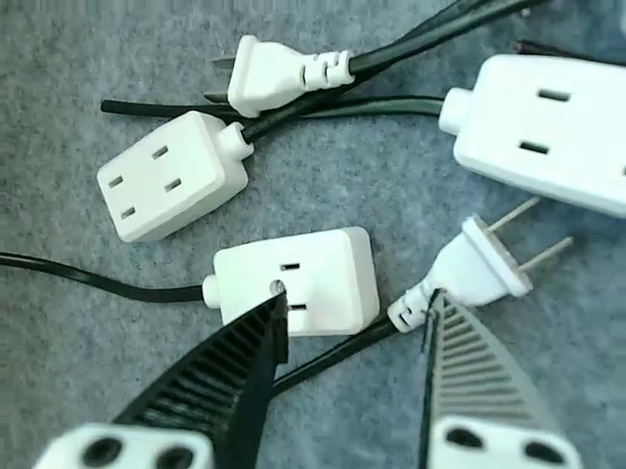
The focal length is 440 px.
- What's the camera depth reading for the small socket at (293, 278)?
- Estimated at 6.0 inches.
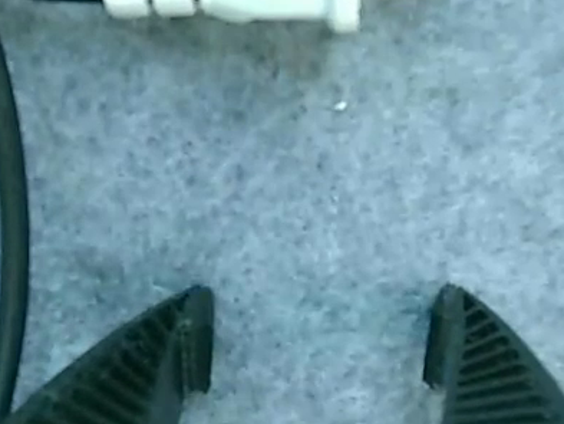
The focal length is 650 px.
- What's the camera depth reading for the spot at (337, 111)?
- Estimated at 5.2 inches.
